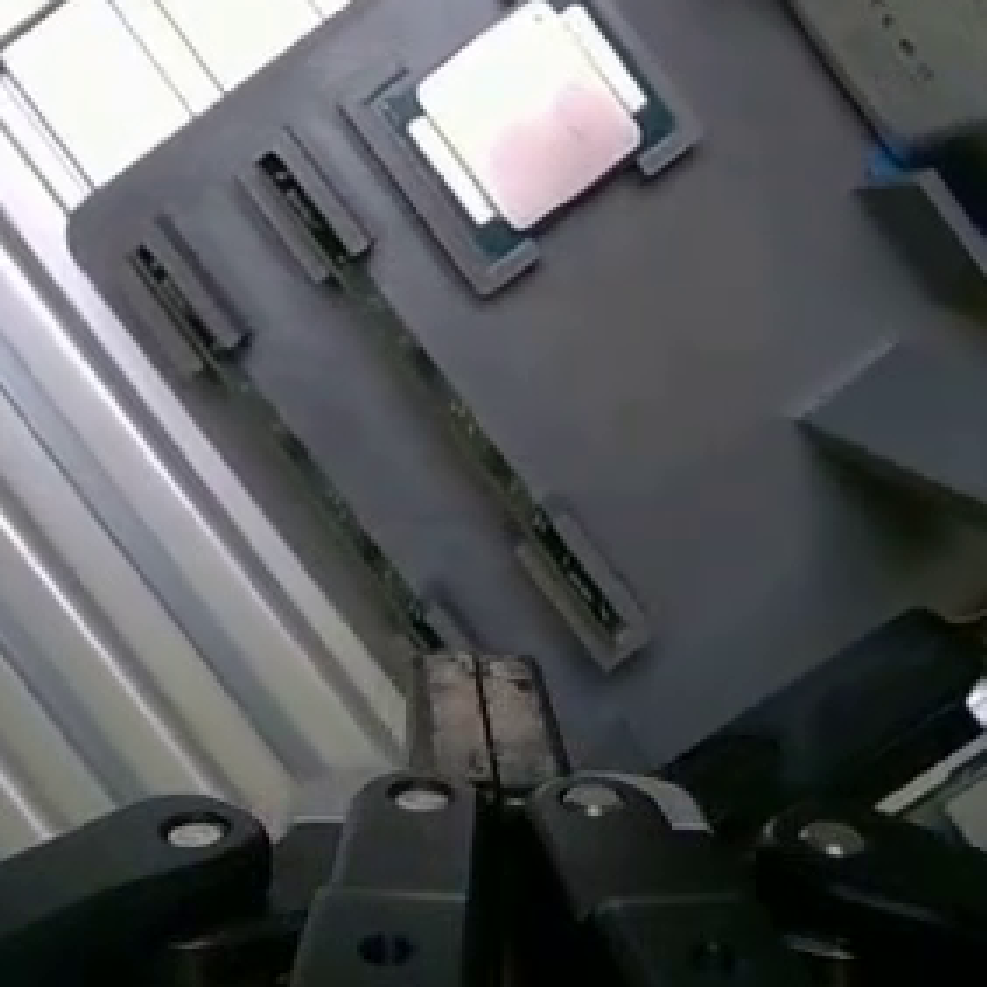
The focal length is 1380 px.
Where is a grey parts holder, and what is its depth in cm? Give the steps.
Position in the image: (530, 446)
Opposite edges: (315, 561), (872, 149)
Span in pixels = √((872 - 315)² + (561 - 149)²) = 693 px
Physical span ≈ 16.7 cm
Depth = focal length × physical span / span in pixels = 1380 × 16.7 / 693 = 33.3 cm
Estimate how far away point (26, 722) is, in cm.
34.6
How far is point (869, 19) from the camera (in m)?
0.287
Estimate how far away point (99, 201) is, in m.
0.334
